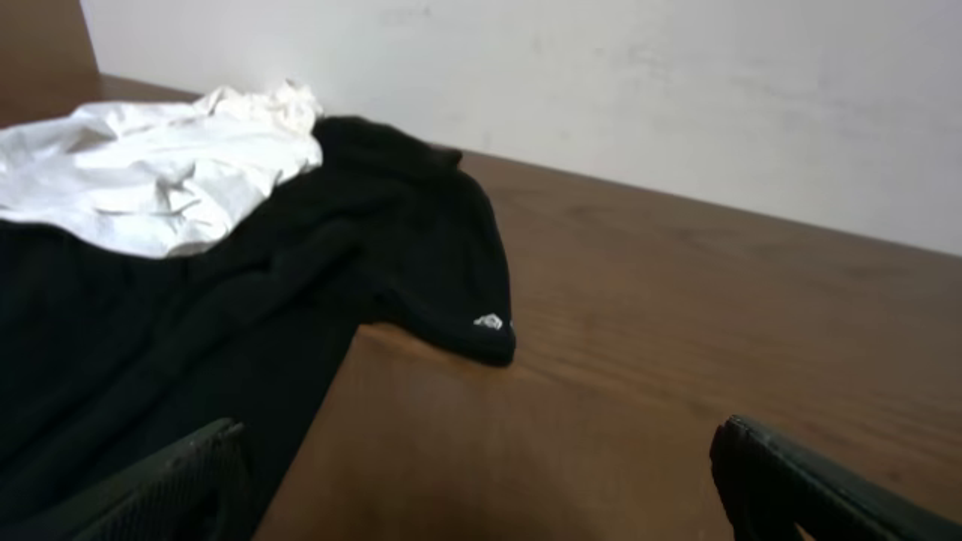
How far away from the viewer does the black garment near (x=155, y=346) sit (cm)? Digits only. 26
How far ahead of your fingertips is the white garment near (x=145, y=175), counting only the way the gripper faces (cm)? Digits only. 28
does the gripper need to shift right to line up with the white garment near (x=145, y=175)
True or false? false
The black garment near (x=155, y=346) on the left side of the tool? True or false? true
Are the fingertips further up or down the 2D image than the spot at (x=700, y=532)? up
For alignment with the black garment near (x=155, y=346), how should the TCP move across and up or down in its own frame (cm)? left 18, down 8
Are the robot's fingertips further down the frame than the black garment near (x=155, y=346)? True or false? true
